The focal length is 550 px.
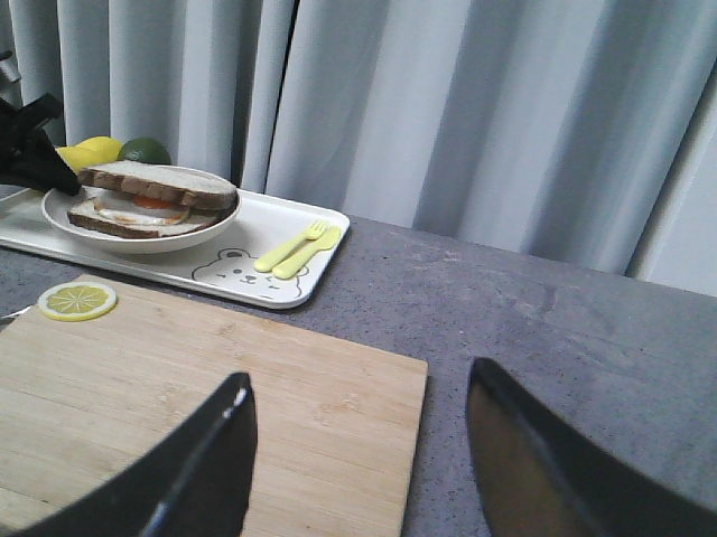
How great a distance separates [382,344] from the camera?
0.516 m

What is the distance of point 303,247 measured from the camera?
664mm

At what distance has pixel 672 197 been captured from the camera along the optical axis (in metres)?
0.716

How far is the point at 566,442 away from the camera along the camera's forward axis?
0.263 feet

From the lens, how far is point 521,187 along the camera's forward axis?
0.760 m

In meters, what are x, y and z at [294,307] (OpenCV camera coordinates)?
(-0.061, 0.051, 0.549)

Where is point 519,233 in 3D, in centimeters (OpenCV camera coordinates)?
(23.2, -3.2, 78.0)

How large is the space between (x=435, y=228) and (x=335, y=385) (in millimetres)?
441

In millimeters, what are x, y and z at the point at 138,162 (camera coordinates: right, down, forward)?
(-276, -119, 708)

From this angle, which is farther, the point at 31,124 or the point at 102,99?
the point at 102,99

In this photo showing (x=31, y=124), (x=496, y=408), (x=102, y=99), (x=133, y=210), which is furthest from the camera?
(x=102, y=99)

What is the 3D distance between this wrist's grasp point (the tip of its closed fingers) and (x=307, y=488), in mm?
248

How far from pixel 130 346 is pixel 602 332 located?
47.7 centimetres

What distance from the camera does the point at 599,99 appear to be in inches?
27.58

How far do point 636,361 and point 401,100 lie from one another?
1.418 feet

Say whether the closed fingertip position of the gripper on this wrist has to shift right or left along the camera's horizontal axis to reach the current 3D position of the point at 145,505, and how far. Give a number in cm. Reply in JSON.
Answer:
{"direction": "left", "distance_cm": 2.9}

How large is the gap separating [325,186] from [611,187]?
1.320ft

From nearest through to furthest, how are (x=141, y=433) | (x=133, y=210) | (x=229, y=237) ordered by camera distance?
(x=141, y=433)
(x=133, y=210)
(x=229, y=237)

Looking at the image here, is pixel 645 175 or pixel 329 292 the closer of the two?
pixel 329 292

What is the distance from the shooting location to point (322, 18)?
0.707 metres

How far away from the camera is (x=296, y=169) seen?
805mm

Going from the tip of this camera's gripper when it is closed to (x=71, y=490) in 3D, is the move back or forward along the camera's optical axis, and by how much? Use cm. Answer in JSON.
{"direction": "forward", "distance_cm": 19.5}

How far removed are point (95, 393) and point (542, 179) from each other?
0.590 metres

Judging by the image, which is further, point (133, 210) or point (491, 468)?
point (133, 210)

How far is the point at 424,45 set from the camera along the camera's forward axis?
711mm

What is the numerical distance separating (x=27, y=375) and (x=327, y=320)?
253 millimetres

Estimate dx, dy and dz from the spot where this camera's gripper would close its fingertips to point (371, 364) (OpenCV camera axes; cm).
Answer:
(1.1, 5.8, 34.1)
